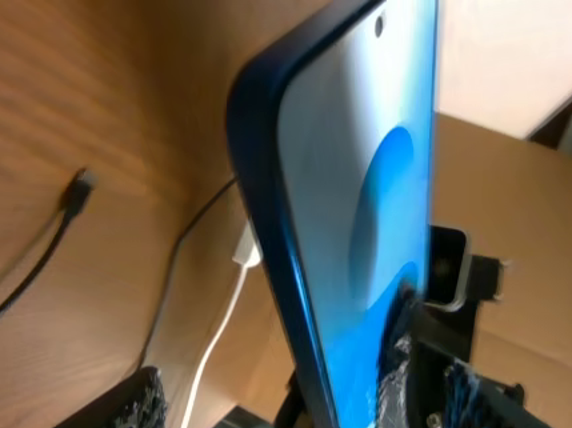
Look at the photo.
Question: lateral delta fingertips to the phone at (331, 107)
Answer: Right: 0.3 centimeters

Question: For the phone at (331, 107), give the up-or-down offset from the gripper's boresight in the wrist image.
A) down: 6.1 centimeters
B) up: 6.1 centimeters
Answer: B) up: 6.1 centimeters

